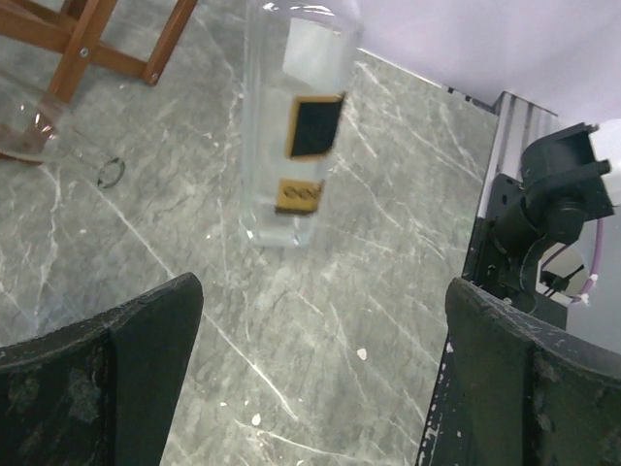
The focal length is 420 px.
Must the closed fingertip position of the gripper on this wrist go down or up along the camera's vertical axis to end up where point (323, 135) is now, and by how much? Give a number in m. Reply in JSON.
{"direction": "up", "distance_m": 0.082}

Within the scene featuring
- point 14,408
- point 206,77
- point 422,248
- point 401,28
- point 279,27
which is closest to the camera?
point 14,408

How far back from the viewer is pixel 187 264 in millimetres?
390

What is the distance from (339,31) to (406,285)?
0.264m

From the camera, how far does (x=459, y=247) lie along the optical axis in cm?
46.1

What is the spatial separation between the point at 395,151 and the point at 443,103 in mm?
143

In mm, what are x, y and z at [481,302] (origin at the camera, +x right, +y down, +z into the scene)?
(48, 20, 115)

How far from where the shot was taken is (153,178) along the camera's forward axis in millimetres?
431

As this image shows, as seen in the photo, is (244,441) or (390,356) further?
(390,356)

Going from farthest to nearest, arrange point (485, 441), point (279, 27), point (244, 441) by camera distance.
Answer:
1. point (244, 441)
2. point (279, 27)
3. point (485, 441)

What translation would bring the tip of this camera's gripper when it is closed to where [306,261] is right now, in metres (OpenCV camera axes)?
(-0.008, 0.010, 0.265)

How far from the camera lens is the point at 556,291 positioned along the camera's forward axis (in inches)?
17.78

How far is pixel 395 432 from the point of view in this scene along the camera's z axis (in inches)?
13.58

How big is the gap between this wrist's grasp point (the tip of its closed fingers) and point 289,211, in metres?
0.183

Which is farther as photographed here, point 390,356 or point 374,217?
point 374,217

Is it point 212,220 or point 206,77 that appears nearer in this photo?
point 212,220

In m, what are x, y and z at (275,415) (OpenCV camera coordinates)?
(-0.028, 0.146, 0.336)

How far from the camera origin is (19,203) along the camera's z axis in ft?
1.280

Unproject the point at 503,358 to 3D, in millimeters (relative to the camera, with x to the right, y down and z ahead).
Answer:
(46, 30, 97)

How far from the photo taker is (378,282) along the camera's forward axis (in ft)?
1.372

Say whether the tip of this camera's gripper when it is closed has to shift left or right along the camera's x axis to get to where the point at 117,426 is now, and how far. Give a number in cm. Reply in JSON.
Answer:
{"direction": "left", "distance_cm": 4.7}

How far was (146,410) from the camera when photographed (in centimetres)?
10.9

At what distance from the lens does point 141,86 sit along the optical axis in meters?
0.493

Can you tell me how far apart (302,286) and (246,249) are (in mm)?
65

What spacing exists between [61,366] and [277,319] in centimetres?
30.7

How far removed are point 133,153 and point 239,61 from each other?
199 millimetres

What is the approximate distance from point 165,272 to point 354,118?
0.303m
